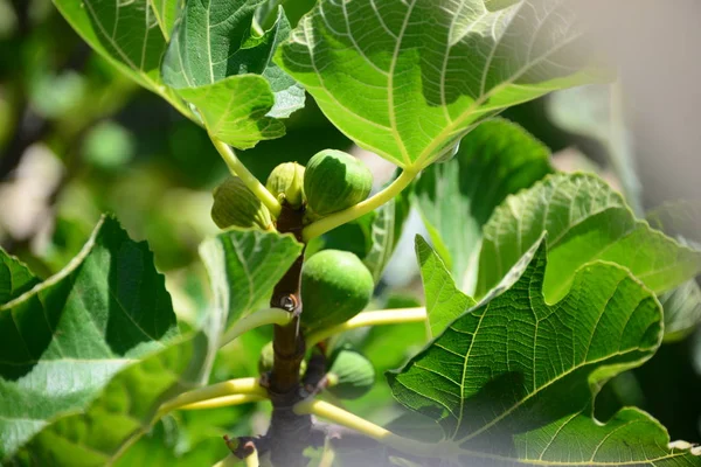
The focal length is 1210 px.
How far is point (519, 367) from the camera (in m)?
0.477
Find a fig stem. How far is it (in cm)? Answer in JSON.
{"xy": [375, 431], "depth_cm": 49.8}
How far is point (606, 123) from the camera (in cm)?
87.7
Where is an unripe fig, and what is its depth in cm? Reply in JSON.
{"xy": [333, 288], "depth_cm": 50.8}
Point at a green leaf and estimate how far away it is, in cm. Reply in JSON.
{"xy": [581, 237], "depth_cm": 58.2}
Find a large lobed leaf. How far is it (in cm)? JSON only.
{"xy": [477, 189], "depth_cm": 67.8}
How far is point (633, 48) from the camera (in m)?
0.330
